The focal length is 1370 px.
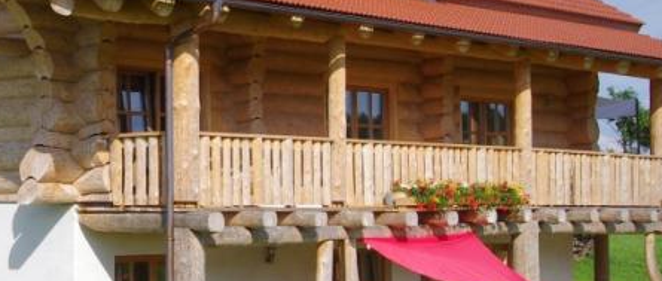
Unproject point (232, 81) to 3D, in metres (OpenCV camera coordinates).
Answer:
(-1.32, -0.80, 18.42)

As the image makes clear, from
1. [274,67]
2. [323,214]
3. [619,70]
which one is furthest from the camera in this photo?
[619,70]

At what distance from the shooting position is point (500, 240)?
21.1m

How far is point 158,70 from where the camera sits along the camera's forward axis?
17.0 m

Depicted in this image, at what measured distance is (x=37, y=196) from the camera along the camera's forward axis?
15598mm

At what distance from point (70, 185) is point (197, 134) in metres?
1.80

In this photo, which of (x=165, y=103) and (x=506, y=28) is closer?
(x=165, y=103)

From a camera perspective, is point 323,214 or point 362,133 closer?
point 323,214

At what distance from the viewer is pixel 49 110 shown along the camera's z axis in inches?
628

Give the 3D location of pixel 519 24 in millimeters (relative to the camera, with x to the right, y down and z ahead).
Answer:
(2924, -1814, 21835)

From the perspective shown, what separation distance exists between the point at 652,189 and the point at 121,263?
993cm

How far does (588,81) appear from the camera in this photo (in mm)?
24631

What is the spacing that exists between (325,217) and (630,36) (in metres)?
11.3

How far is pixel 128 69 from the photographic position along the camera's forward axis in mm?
16776

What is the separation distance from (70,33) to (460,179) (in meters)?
5.80

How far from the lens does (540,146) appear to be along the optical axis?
2430 cm

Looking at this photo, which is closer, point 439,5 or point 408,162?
point 408,162

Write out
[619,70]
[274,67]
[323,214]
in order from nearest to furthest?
[323,214]
[274,67]
[619,70]

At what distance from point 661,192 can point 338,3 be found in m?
8.04

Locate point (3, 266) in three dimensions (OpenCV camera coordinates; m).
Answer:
(-4.03, 1.57, 16.68)

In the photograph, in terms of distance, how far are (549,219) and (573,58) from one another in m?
2.72

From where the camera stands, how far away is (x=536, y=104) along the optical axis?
24.3 metres

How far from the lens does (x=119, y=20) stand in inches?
587
